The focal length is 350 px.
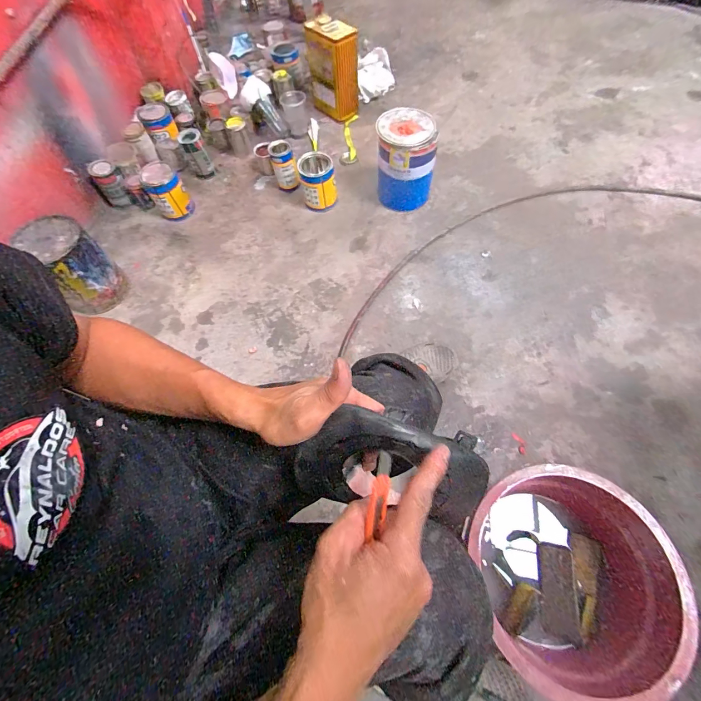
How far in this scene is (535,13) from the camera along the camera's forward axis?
4.739ft

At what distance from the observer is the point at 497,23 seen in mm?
1438

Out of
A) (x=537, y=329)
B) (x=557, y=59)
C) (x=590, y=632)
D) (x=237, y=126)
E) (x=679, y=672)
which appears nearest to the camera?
(x=679, y=672)

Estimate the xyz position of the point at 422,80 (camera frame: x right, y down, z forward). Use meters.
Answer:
(0.271, -1.014, 1.303)

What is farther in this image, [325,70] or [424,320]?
[325,70]

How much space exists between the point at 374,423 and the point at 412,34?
180.8 cm

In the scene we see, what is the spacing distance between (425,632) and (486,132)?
4.533 ft

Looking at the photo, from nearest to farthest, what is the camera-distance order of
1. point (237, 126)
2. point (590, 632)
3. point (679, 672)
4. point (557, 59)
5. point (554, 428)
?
point (679, 672)
point (590, 632)
point (554, 428)
point (237, 126)
point (557, 59)

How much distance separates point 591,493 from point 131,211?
1360 mm

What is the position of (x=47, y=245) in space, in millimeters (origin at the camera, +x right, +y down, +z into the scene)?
(-702, -244, 801)

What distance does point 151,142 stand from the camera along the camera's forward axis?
1.061 metres

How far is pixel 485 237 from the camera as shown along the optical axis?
0.999 meters

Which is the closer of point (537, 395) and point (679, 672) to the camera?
point (679, 672)

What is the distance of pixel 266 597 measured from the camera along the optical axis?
0.308 meters

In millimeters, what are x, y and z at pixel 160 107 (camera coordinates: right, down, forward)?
(-609, -778, 1110)

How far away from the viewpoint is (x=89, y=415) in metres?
0.339

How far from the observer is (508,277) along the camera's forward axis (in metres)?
0.935

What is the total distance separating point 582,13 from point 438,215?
1.271m

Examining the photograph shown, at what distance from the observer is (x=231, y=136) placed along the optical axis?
46.39 inches

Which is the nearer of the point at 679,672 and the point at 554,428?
the point at 679,672

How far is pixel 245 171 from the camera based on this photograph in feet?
3.815

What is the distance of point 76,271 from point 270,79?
93.6 cm

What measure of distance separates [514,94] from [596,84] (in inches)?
11.98
